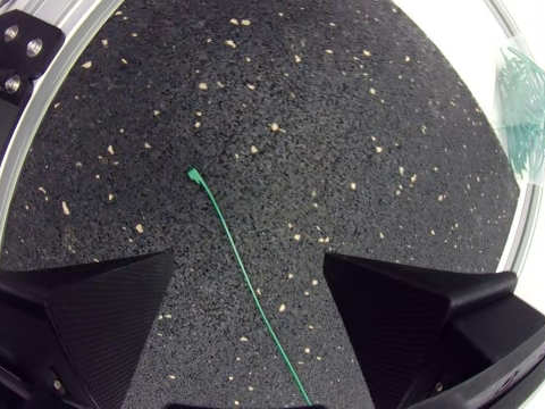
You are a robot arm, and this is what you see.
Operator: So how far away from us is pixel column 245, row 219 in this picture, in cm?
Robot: 17.7 cm or so.
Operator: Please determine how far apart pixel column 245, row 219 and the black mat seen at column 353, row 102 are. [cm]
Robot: 12.4 cm
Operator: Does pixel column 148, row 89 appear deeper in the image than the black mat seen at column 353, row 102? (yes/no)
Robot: No
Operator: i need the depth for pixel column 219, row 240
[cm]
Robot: About 17.4 cm from the camera.
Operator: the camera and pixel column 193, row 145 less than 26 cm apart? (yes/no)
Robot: Yes
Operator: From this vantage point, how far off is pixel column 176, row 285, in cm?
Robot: Pixel column 176, row 285 sits about 17.0 cm away.
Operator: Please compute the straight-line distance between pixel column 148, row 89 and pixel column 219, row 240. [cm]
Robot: It's about 11.6 cm.
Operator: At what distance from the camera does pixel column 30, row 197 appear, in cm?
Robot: Somewhere near 13.0 cm.
